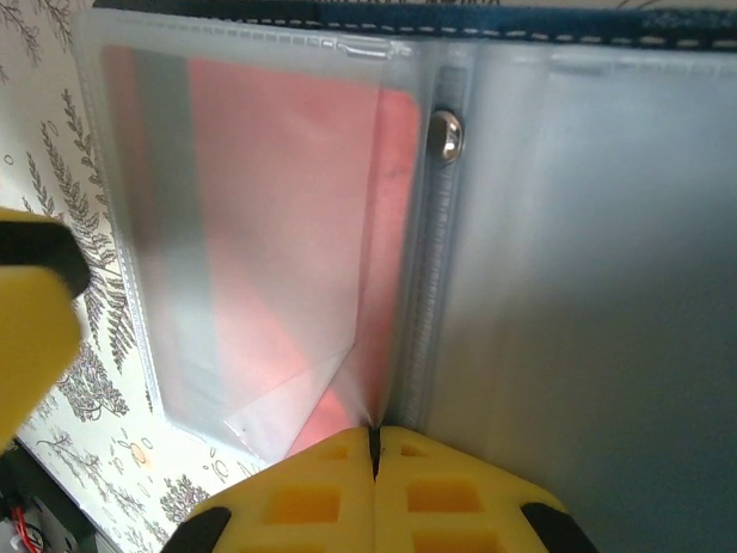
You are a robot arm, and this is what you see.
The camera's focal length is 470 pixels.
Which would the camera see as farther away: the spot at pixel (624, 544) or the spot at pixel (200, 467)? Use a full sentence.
Of the pair the spot at pixel (624, 544) and the spot at pixel (200, 467), the one farther out is the spot at pixel (200, 467).
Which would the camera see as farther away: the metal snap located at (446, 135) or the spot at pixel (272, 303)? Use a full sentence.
Of the pair the metal snap located at (446, 135) and the spot at pixel (272, 303), the one farther out is the spot at pixel (272, 303).
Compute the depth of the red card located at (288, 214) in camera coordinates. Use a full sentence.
In this image, the depth of the red card located at (288, 214) is roughly 7.7 cm.
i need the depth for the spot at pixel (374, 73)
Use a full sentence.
The spot at pixel (374, 73) sits 6.2 cm from the camera.
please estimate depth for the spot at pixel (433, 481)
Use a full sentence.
The spot at pixel (433, 481) sits 7.1 cm from the camera.
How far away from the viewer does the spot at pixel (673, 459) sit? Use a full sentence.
From the viewpoint of this photo, the spot at pixel (673, 459) is 6.1 cm away.
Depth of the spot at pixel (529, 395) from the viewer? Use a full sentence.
In camera coordinates, the spot at pixel (529, 395) has a depth of 6.8 cm.
